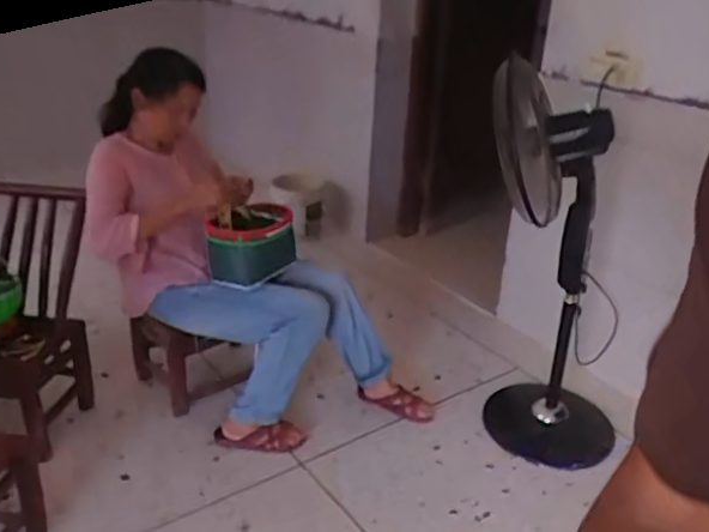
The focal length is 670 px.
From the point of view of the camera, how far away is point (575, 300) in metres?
1.802

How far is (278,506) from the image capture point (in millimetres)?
1689

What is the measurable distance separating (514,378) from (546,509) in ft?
1.808

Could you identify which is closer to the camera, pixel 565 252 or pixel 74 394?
pixel 565 252

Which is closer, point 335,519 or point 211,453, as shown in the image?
point 335,519

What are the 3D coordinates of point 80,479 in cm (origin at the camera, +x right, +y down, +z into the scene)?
(-69.2, 54.1, 173.3)

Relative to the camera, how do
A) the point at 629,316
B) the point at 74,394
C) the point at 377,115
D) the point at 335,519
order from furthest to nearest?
the point at 377,115 > the point at 74,394 > the point at 629,316 > the point at 335,519

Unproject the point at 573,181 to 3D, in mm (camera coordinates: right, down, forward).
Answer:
(566, -218, 1720)

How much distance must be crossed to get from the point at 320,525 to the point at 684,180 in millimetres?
1349

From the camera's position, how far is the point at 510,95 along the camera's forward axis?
159.0 centimetres

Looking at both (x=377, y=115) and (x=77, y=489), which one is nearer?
(x=77, y=489)

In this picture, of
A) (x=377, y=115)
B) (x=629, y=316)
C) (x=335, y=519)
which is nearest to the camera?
(x=335, y=519)

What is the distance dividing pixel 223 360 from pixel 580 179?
4.359ft

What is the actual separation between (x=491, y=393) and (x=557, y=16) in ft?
3.877

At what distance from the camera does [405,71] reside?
2806 mm

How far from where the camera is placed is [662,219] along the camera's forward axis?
1824 mm

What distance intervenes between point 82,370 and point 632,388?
1.635 metres

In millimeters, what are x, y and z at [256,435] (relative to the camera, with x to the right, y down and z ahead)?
(-267, 465, 1859)

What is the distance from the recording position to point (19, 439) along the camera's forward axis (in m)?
1.632

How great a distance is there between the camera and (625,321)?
1.848 meters

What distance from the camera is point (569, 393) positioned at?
6.339ft

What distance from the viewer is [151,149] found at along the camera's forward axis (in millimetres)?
2142

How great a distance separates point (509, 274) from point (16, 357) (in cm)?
156.4
